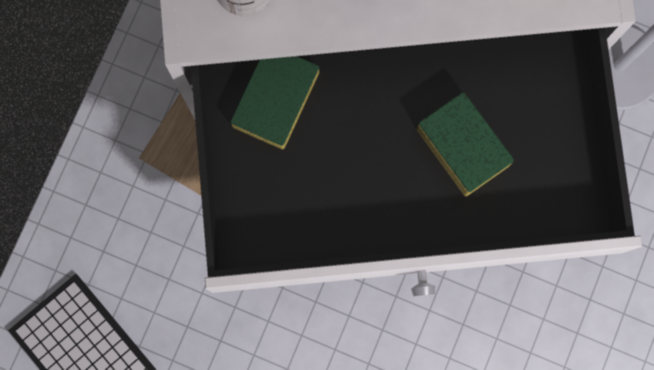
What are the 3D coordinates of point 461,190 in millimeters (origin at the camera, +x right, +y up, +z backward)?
(155, -7, -1246)

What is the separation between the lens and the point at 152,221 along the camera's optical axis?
65.27 inches

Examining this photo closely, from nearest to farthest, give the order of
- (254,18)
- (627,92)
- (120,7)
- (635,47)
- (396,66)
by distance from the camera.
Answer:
(254,18) → (396,66) → (635,47) → (627,92) → (120,7)

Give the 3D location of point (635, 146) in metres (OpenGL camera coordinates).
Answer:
(0.478, 0.060, -1.681)

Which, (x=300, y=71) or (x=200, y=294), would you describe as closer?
(x=300, y=71)

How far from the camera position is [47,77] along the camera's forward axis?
2369 millimetres

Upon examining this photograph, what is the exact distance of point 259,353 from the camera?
1.63 metres

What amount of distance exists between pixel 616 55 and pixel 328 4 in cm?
67.3

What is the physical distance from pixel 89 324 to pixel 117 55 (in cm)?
42.1

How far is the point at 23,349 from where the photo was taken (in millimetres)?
1615

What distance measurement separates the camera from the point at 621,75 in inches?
66.27

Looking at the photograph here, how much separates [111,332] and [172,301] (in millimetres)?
101

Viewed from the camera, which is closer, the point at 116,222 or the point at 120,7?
the point at 116,222

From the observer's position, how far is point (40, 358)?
5.287ft

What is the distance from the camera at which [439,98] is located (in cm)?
126.9

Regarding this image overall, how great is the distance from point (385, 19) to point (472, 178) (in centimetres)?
20.2

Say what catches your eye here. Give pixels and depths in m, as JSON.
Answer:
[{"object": "sponge", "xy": [464, 144], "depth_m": 1.224}]

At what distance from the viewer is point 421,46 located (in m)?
1.28
